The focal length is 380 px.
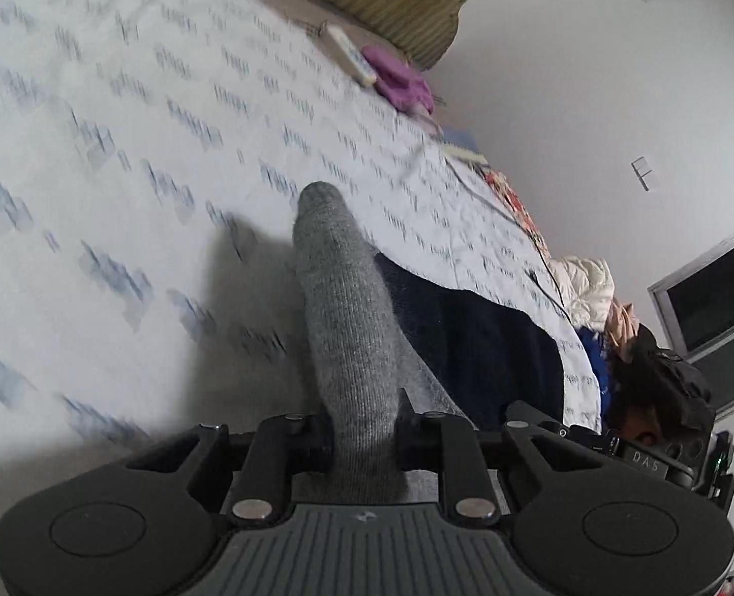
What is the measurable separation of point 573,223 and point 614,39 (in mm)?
1113

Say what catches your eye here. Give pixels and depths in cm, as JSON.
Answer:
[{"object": "purple cloth", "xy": [405, 83], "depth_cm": 81.1}]

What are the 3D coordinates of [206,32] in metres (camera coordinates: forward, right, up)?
(0.284, -0.158, 0.264)

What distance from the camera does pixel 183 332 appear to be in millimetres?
156

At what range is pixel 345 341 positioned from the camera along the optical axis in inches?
5.26

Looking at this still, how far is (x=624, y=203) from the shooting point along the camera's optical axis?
1657mm

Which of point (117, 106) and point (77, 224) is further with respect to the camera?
point (117, 106)

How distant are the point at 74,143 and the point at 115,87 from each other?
6.7 centimetres

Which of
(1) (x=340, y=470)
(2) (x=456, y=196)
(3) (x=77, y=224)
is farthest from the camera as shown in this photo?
(2) (x=456, y=196)

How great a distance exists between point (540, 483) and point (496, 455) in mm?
30

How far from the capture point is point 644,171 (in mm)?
1550

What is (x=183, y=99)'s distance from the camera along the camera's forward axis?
22.6 cm

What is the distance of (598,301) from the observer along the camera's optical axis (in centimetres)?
78.7

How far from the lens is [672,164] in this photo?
4.772 ft

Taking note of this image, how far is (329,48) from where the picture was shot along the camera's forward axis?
685 mm

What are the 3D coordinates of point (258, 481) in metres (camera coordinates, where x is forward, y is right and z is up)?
(0.069, -0.022, -0.037)

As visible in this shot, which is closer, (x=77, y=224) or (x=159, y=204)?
(x=77, y=224)

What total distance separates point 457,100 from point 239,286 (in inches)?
81.25
